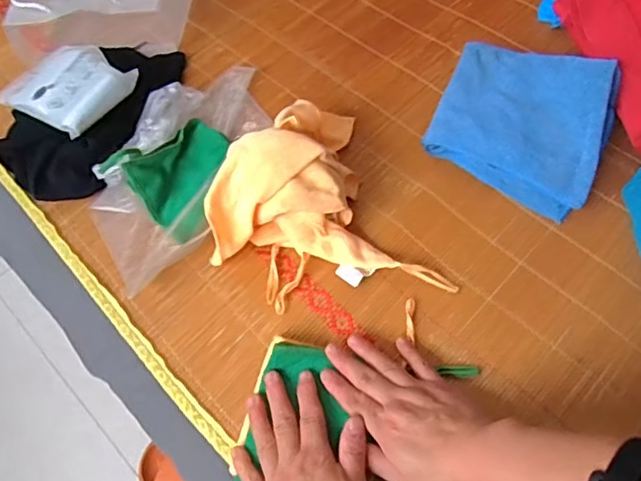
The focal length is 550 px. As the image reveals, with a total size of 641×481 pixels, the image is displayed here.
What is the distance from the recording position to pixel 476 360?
48.9 cm

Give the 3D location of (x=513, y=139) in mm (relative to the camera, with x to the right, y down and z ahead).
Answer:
(201, -105, 547)

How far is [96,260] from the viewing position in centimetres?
62.0

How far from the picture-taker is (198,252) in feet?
1.955

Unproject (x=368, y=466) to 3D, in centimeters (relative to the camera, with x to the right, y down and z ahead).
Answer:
(4.0, 18.1, 44.5)

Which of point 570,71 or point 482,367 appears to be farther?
point 570,71

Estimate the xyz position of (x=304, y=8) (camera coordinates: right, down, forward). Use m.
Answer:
(-0.021, -0.329, 0.770)

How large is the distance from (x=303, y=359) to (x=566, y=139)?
0.343 m

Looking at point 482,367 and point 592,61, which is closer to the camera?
point 482,367

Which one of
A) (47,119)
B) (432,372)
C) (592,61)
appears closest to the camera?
(432,372)

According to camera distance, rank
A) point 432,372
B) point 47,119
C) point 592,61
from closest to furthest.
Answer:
point 432,372 → point 592,61 → point 47,119

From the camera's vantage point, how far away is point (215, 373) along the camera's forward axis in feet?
1.751

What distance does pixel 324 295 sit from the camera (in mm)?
541

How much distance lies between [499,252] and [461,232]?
0.143 ft

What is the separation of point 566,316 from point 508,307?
2.10 inches

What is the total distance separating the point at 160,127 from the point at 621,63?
1.654 ft

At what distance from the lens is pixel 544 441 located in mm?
372

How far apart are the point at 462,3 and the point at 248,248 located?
0.459m

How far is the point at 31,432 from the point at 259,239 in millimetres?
745

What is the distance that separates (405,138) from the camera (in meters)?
0.622

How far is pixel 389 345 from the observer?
20.31 inches

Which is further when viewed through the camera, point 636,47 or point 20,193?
point 20,193

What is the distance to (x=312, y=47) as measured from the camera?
28.62 inches
